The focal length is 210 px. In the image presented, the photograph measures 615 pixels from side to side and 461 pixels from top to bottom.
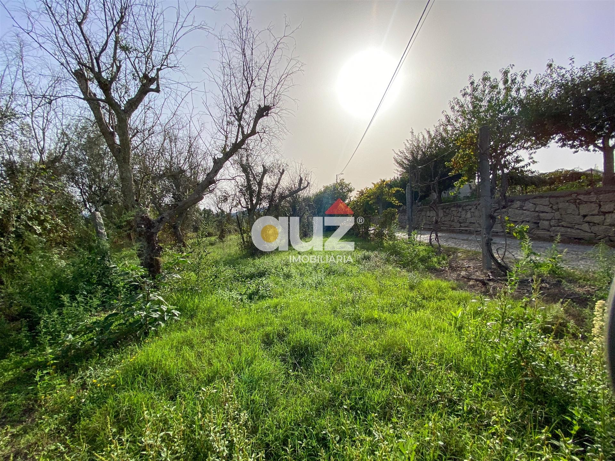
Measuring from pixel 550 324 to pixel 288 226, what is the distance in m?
8.79

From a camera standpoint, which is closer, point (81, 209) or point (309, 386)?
point (309, 386)

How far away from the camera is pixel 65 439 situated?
50.1 inches

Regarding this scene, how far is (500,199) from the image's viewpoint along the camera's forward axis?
3799 mm

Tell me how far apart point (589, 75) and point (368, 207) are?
744cm

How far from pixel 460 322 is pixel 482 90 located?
11836 millimetres

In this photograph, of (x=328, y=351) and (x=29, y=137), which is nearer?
(x=328, y=351)

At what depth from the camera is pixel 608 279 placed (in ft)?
7.79

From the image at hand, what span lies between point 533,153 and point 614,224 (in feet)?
12.1

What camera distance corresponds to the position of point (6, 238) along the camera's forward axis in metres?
3.29

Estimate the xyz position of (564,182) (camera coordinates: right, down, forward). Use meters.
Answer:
(8.90, -1.66, 7.16)

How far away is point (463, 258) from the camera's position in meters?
5.25

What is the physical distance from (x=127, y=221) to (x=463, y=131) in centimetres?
1387

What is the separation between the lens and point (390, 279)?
3984 mm

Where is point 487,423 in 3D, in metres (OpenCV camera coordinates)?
(1.11, 1.18, 1.27)

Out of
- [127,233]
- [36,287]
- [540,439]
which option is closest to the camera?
[540,439]

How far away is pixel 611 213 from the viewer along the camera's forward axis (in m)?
5.05

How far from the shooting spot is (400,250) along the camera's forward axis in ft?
19.6

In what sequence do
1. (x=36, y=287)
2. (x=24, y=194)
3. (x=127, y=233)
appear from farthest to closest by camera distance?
(x=127, y=233), (x=24, y=194), (x=36, y=287)

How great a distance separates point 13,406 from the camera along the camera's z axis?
59.2 inches

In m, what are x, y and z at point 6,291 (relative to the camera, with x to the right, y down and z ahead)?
(-3.85, 0.79, 2.64)

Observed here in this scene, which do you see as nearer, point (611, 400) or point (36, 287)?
point (611, 400)

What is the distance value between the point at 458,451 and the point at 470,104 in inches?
528
